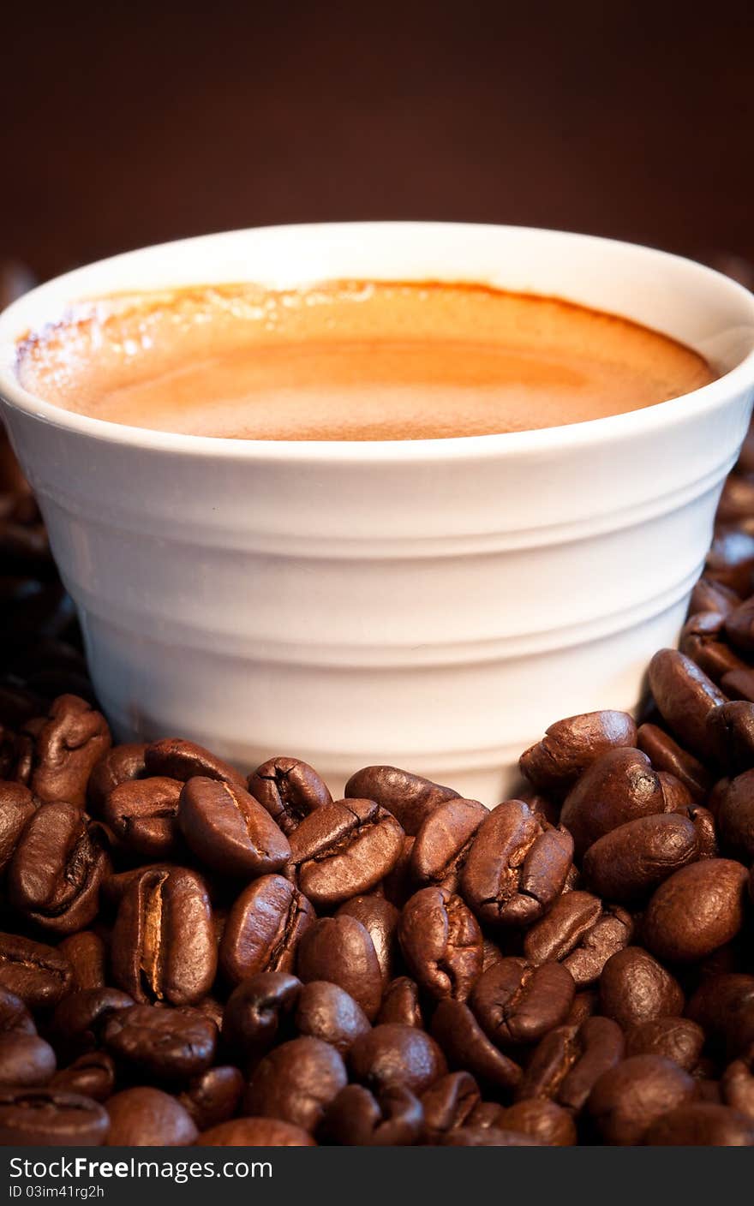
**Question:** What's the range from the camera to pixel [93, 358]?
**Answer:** 0.207 metres.

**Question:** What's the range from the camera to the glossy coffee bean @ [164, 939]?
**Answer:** 0.159 metres.

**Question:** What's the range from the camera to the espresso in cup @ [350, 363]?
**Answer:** 0.211 metres.

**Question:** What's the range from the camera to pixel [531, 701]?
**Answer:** 0.179 metres.

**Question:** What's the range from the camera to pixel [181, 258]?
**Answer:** 0.216 metres.

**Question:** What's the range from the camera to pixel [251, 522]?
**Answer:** 0.166 metres.

